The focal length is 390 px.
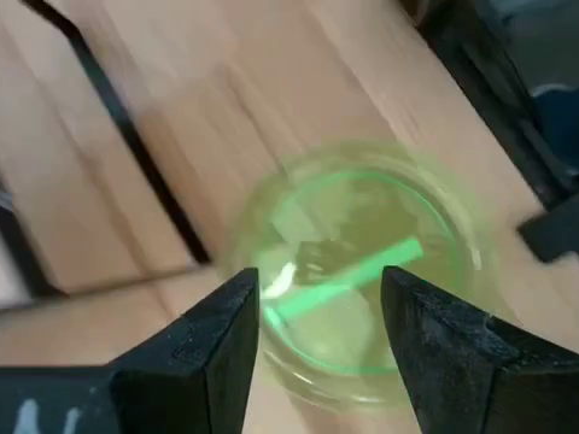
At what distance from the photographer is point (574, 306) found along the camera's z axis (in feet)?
0.716

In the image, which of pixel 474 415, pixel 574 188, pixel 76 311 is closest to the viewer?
pixel 474 415

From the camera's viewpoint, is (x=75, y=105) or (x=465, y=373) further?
(x=75, y=105)

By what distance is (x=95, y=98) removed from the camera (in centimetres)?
28.2

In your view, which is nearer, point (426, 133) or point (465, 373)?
point (465, 373)

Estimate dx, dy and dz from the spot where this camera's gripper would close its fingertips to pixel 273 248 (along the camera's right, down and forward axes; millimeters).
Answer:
(-20, 1, 143)

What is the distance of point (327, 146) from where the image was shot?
0.811ft

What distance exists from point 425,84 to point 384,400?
0.634ft

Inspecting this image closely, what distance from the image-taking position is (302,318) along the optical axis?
0.811ft

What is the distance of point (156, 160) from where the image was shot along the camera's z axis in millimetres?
271

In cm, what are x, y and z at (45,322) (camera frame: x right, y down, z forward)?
(-18.2, 7.9, 28.6)

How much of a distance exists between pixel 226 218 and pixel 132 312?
0.315 feet

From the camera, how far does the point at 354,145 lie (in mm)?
244

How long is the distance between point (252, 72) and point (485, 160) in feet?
0.509

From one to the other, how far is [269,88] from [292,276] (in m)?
0.123

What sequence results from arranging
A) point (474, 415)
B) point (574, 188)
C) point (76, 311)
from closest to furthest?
1. point (474, 415)
2. point (574, 188)
3. point (76, 311)

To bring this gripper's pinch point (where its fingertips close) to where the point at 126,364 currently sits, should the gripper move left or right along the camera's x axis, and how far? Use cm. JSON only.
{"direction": "left", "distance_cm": 3.3}

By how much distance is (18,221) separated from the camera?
0.406 ft

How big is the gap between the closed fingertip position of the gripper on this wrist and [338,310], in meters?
0.140

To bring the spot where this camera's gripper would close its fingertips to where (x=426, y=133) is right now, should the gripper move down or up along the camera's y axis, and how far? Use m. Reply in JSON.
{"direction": "up", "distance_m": 0.071}

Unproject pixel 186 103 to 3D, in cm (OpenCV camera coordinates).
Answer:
(-7.1, -7.8, 26.7)

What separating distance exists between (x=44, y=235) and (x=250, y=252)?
16.1 cm

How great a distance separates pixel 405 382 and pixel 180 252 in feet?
0.666

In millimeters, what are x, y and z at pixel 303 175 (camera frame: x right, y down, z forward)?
(9, -26, 250)

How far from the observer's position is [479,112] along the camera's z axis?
0.755 feet

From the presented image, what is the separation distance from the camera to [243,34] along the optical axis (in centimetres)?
26.0
